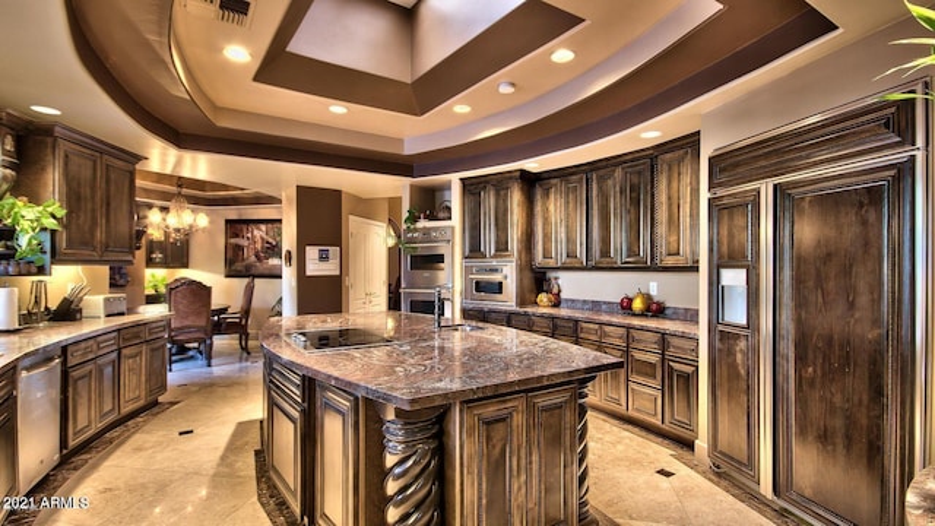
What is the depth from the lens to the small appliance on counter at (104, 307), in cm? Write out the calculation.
Edges: (81, 306), (127, 303)
Actual size across the line of sight ≈ 38.9 cm
Apparent size = √((127 − 81)² + (306 − 303)²) = 46 px
Focal length ≈ 440 px
Distance = focal length × actual size / apparent size = 440 × 38.9 / 46 = 372.1 cm
